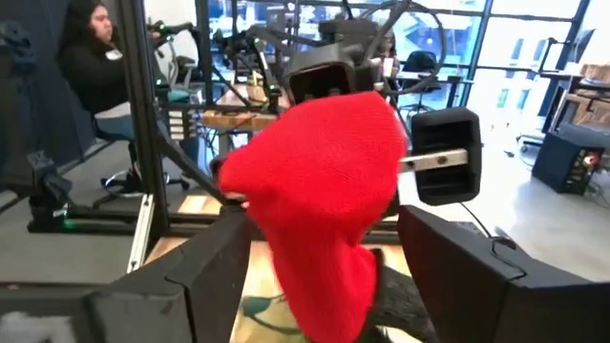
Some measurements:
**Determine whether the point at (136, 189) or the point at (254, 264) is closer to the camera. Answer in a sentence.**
For the point at (136, 189) versus the point at (254, 264), closer to the camera is the point at (254, 264).

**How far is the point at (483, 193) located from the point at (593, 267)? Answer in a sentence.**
The distance of the point at (483, 193) from the point at (593, 267) is about 97 cm.

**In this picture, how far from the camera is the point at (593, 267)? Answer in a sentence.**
The camera is separated from the point at (593, 267) by 196 cm.

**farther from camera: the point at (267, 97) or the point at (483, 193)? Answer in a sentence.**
Between the point at (267, 97) and the point at (483, 193), the greater distance from the camera belongs to the point at (483, 193).

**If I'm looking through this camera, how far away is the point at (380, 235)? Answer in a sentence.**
From the viewpoint of this photo, the point at (380, 235) is 71 cm away.

